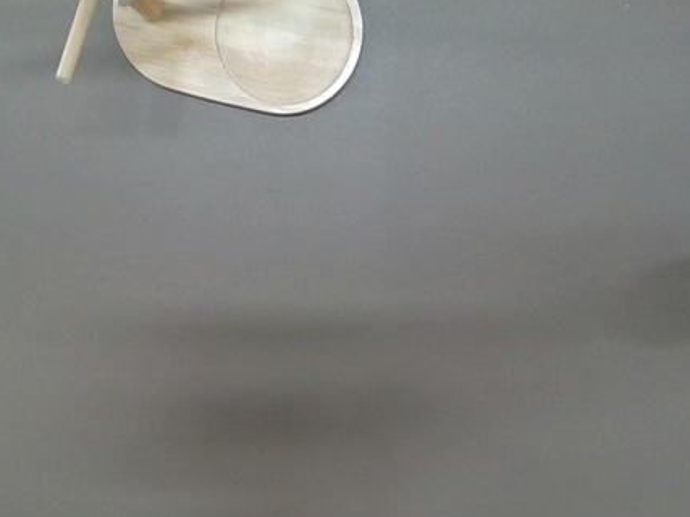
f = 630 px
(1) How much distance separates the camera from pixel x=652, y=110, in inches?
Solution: 23.1
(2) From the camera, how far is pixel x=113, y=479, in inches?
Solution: 24.0
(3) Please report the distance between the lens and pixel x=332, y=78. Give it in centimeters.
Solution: 56.3
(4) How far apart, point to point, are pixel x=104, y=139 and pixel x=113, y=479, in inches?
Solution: 13.3
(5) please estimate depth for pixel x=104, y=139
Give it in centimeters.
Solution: 56.9
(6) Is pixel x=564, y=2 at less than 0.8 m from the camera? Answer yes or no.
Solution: Yes
